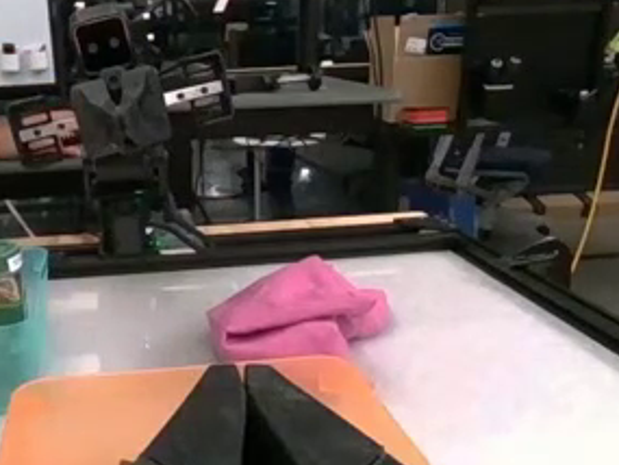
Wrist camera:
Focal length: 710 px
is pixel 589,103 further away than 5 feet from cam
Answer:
yes
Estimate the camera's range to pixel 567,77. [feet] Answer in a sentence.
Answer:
In camera coordinates, pixel 567,77 has a depth of 7.9 feet.
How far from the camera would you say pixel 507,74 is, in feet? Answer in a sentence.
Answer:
The z-distance from the camera to pixel 507,74 is 7.7 feet.
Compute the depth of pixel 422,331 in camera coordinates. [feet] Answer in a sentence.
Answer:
The distance between the lens and pixel 422,331 is 2.0 feet.
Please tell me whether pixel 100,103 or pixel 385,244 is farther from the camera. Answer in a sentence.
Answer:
In terms of distance to the camera, between pixel 100,103 and pixel 385,244 the larger belongs to pixel 385,244.
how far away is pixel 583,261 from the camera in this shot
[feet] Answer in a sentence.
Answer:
The distance from the camera to pixel 583,261 is 11.4 feet.
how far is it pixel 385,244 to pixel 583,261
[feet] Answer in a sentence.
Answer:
The segment joining pixel 385,244 and pixel 583,261 has a length of 9.5 feet.
